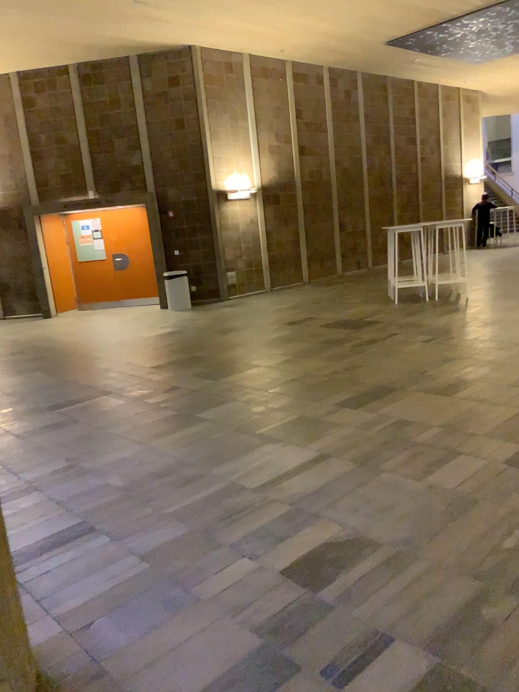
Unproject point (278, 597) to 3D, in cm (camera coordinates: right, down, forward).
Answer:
(8, 100, 222)

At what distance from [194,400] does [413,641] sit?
320 cm

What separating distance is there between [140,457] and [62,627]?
5.42ft

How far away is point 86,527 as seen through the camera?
2918 mm

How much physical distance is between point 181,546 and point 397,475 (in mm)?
1241

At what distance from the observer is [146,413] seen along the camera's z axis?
4668 mm

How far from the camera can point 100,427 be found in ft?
14.5

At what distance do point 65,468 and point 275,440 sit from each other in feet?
4.54

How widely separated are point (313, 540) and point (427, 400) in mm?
2047

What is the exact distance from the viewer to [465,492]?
289 centimetres

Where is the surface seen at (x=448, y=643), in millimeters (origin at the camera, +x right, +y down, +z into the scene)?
(631, 1011, 1905)

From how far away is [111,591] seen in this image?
7.70 ft

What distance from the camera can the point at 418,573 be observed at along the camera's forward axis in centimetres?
229

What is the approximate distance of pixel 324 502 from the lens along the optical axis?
2.93 meters

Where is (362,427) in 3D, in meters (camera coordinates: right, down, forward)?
(0.71, 0.61, 3.93)

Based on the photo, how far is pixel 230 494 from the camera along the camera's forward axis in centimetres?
313

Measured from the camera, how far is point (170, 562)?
253 cm

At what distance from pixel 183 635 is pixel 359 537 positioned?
2.96 ft
